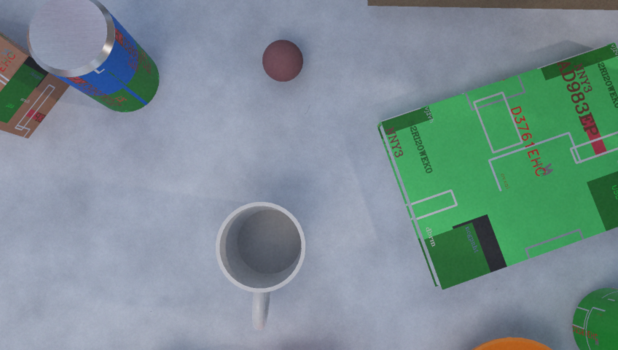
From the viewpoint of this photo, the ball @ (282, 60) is 17.3 in away.
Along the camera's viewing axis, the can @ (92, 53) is 13.8 in out.
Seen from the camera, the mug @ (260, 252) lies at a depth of 17.9 in.
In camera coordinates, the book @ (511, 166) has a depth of 17.6 in.
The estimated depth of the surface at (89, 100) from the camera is 18.5 in.
